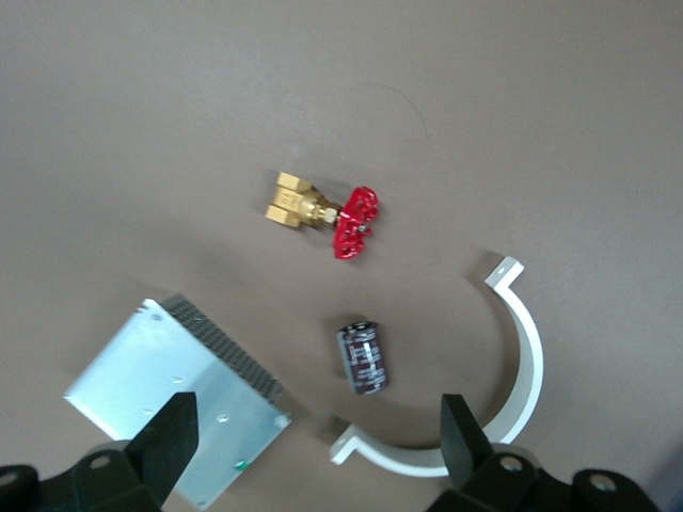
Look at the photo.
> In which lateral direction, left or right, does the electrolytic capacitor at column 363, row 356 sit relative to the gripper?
right
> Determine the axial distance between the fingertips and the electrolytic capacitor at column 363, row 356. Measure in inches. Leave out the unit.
5.2
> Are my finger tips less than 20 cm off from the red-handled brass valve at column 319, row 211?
Yes
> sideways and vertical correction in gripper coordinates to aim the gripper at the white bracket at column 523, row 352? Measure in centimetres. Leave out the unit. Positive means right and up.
[14.5, -2.0]
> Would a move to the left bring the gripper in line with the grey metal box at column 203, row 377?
Yes
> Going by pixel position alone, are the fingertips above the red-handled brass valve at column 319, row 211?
No
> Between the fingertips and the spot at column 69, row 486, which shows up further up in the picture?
The fingertips
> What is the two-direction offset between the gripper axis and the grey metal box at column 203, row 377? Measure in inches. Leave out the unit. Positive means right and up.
[-3.5, -1.2]
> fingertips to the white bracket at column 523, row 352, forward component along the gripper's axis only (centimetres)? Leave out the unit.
14.6
